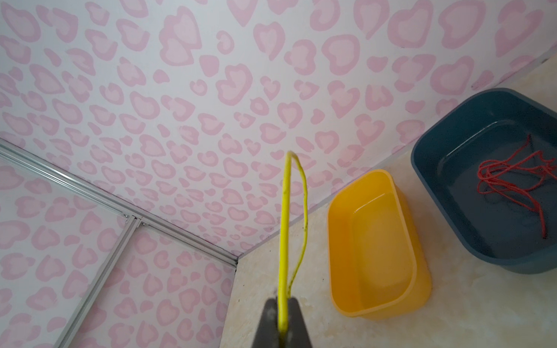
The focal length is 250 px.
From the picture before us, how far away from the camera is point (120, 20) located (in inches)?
19.38

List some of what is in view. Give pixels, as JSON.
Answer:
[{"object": "blue bin", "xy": [506, 254]}]

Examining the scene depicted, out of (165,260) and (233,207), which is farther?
(165,260)

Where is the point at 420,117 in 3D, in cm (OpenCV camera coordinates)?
(30.4, -11.3, 53.8)

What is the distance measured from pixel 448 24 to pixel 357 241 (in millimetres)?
405

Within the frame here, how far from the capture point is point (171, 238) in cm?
92.7

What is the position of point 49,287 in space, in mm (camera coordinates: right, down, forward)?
(-609, 281, 675)

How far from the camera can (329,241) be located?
515mm

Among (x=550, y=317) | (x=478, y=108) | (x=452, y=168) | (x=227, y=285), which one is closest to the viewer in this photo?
(x=550, y=317)

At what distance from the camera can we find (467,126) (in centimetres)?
42.7

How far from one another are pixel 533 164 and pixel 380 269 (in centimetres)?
26.9

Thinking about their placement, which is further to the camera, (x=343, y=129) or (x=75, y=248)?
(x=75, y=248)

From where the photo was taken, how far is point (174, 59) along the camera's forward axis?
20.81 inches

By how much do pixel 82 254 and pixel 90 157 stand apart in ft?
0.883

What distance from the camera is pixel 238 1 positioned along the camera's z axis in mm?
443

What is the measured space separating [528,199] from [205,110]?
0.598m

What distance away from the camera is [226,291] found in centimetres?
96.9

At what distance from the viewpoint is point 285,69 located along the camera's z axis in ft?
1.668
